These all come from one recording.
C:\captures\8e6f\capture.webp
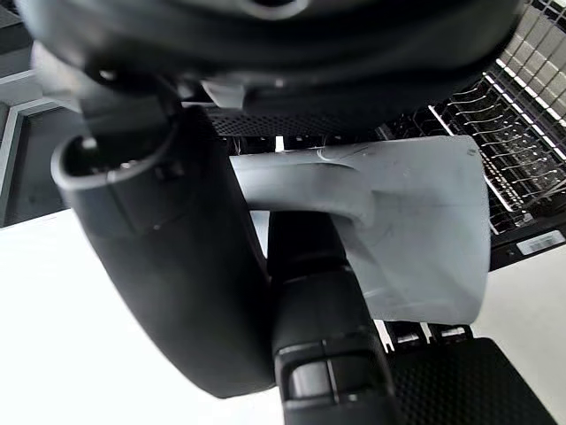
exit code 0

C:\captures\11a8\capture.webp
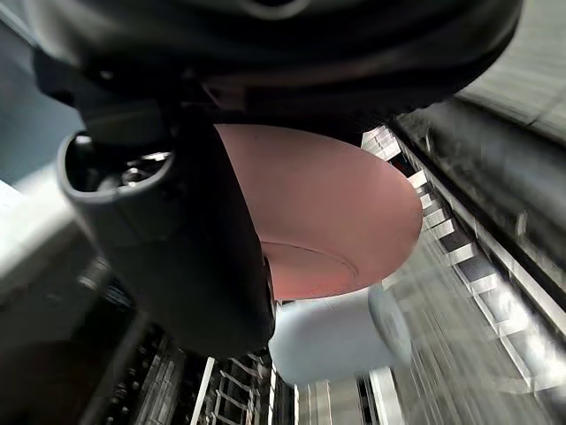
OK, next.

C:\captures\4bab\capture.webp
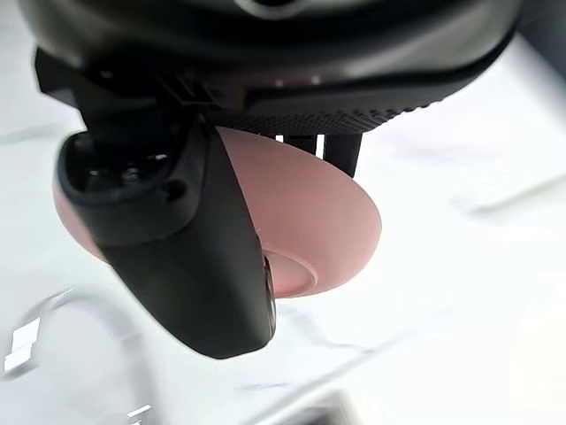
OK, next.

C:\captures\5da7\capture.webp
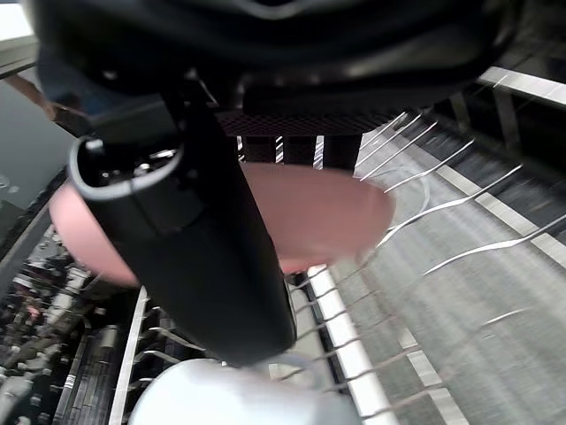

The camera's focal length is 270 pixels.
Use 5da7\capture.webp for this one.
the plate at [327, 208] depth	8.9 centimetres.
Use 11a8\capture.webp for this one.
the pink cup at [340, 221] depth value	9.0 centimetres.
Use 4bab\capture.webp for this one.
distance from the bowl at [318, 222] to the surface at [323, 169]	1.8 centimetres.
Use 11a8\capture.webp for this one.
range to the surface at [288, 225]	8.5 centimetres.
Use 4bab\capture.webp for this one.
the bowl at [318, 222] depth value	9.1 centimetres.
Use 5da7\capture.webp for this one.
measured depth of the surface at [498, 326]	21.5 centimetres.
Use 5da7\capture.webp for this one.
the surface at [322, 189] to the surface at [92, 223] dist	8.0 centimetres.
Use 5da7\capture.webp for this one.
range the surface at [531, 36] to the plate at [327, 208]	10.1 centimetres.
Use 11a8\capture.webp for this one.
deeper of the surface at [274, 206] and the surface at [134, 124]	The surface at [274, 206].
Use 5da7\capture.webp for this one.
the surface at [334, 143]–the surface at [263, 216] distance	4.3 centimetres.
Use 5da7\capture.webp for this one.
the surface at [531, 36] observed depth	9.6 centimetres.
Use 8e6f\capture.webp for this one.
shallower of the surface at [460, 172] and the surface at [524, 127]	The surface at [460, 172].
